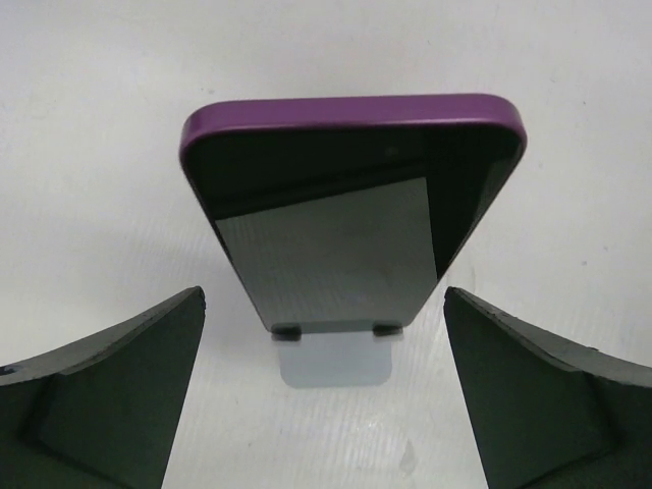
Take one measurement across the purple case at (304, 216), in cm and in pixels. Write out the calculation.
Actual size ≈ 7.0 cm
Edge pixels: (208, 219), (483, 211)
Size in pixels = √((483 − 208)² + (219 − 211)²) = 275 px
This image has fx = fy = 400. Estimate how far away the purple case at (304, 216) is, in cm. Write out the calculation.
Distance = focal length × actual size ÷ size in pixels = 400 × 7.0 ÷ 275 = 10.2 cm
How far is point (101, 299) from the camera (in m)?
0.24
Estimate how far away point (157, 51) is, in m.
0.25
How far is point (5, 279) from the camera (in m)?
0.24
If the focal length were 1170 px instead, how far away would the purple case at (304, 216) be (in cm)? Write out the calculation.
Distance = focal length × actual size ÷ size in pixels = 1170 × 7.0 ÷ 275 = 29.8 cm
